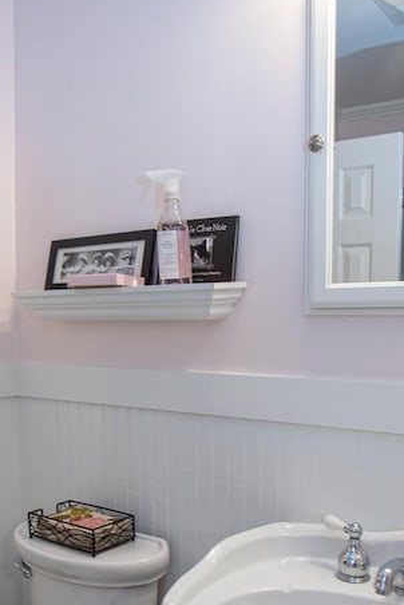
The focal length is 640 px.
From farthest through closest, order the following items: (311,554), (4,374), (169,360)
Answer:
(4,374) → (169,360) → (311,554)

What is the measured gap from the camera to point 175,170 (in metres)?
1.34

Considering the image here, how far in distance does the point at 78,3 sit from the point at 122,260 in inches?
24.7

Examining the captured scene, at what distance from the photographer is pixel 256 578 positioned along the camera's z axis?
3.43 feet

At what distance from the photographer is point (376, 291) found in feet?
3.66

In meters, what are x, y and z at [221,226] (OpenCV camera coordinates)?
(0.04, -0.14, 1.31)

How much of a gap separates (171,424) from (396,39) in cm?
84

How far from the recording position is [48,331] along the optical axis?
163 centimetres

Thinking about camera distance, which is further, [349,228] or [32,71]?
[32,71]

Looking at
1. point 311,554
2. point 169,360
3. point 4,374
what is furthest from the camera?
point 4,374

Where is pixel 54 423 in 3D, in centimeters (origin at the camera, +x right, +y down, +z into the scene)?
(-38, 31, 161)

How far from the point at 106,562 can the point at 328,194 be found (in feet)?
2.72

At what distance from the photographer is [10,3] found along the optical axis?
173 cm

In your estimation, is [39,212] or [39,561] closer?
[39,561]

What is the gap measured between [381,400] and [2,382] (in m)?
0.98

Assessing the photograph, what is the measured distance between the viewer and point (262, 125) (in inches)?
50.7

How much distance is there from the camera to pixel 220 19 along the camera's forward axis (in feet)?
4.46

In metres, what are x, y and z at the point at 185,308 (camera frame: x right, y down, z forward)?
(-0.03, 0.02, 1.27)

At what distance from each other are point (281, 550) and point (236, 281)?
52 cm

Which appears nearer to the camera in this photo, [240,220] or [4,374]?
[240,220]

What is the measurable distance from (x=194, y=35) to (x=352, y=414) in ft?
2.72

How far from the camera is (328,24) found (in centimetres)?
121

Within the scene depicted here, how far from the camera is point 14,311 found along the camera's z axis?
1.70 meters
